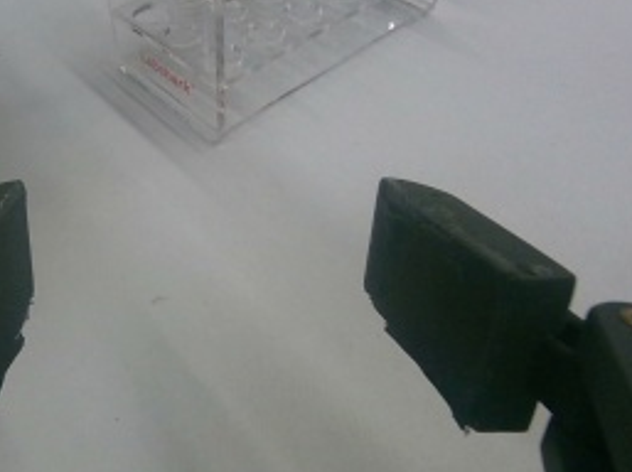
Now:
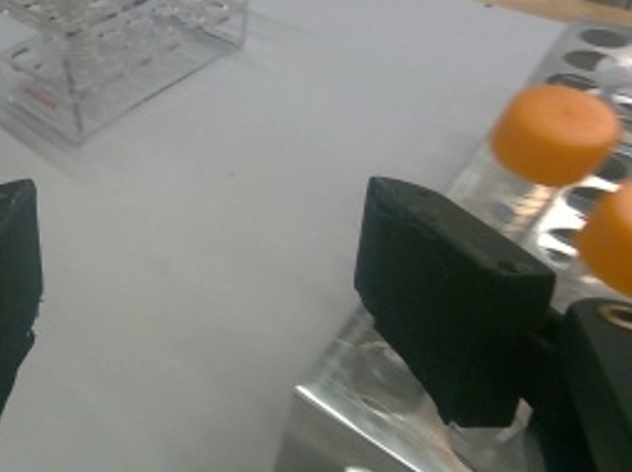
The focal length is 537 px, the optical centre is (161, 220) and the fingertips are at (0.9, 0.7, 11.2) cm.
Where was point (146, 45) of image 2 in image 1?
[312, 8]
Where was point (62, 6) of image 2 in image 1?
out of view
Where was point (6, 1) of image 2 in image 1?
out of view
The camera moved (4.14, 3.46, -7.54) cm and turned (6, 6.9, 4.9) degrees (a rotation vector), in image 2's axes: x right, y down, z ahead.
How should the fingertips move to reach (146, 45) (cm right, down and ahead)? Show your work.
Same point in image 1: (312, 8)
Lens distortion: small
Corrected for the turn = (312, 8) rotated by (-6, -6.9, -4.9) degrees = (225, 66)
Disparity in x = 225 − 146 = 79 px
Pixels from centre = 225 − 161 = 64 px
Depth = (focal length × move right − pixels from centre × move ahead) / disparity = (537 × 4.14 − 64 × (-7.54)) / 79 = (2223.18 − (-482.56)) / 79 = 2705.74 / 79 = 34.2 cm
Right of the camera = (x − centre x) × depth / focal length = (146 − 161) × 34.2 / 537 = -1.0 cm
Down from the camera = (y − centre y) × depth / focal length = (45 − 220) × 34.2 / 537 = -11.1 cm
From the fingertips = (right, down, depth) − fingertips = (-1.0, -11.1, 34.2) − (0.9, 0.7, 11.2) = (-1.9, -11.8, 23.0) cm
Would closing now pinch that exact spot? no
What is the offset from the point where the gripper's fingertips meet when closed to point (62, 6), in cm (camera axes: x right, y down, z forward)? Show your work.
Same point in image 1: out of view, so can't triangulate
Depth ≈ 29.3 cm
Right of the camera = (x − centre x) × depth / focal length = (62 − 161) × 29.3 / 537 = -5.4 cm
Down from the camera = (y − centre y) × depth / focal length = (6 − 220) × 29.3 / 537 = -11.7 cm
From the fingertips = (right, down, depth) − fingertips = (-5.4, -11.7, 29.3) − (0.9, 0.7, 11.2) = (-6.3, -12.4, 18.1) cm
Would closing now pinch that exact spot? no
